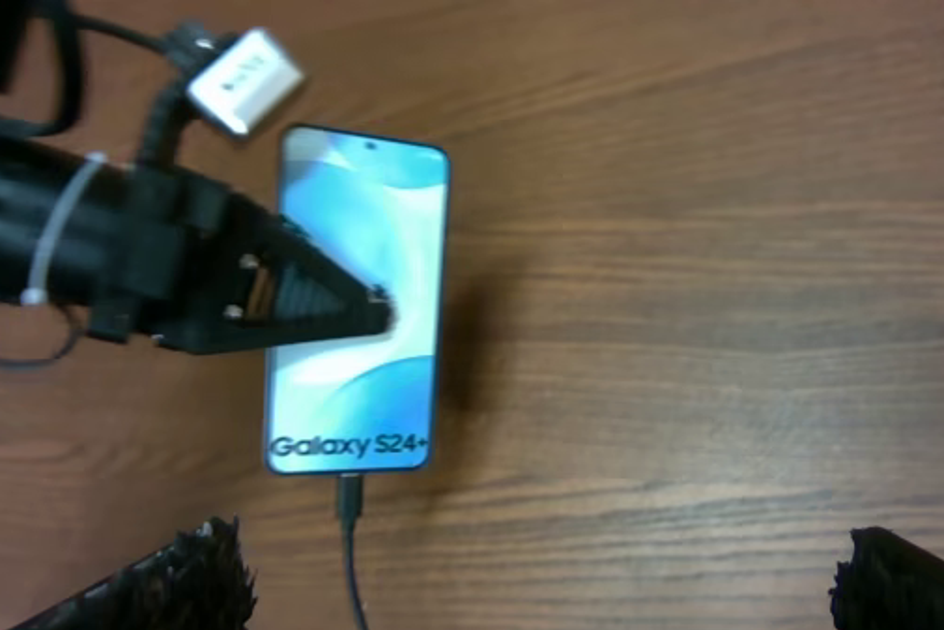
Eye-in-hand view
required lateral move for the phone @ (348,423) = Left
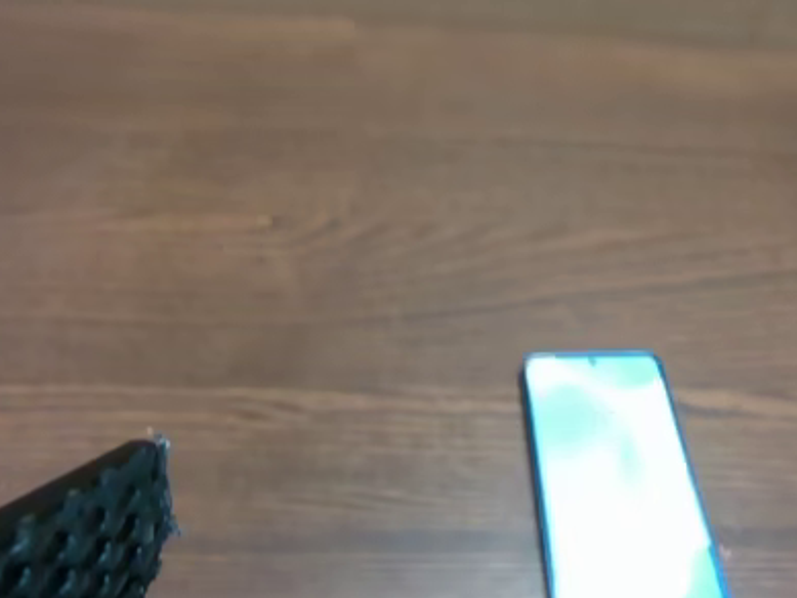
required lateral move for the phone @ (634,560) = Right
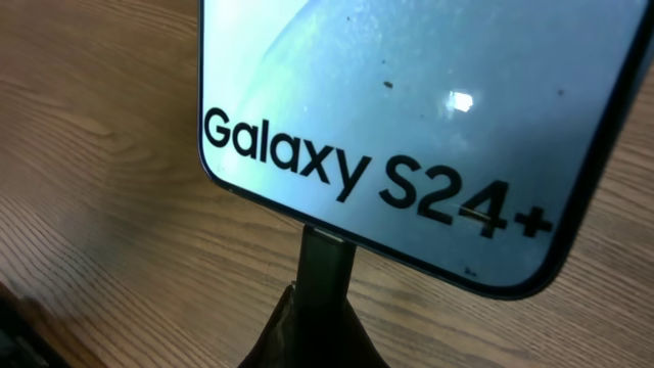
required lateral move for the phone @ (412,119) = Right
